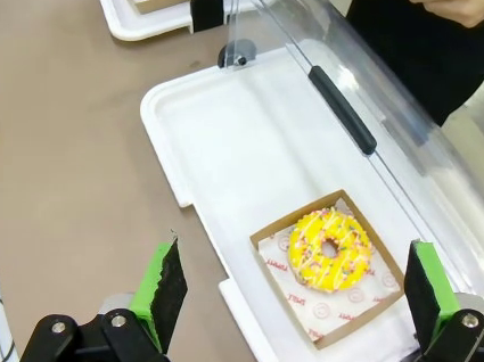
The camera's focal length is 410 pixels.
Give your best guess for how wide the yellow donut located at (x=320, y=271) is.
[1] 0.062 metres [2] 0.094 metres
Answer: 2
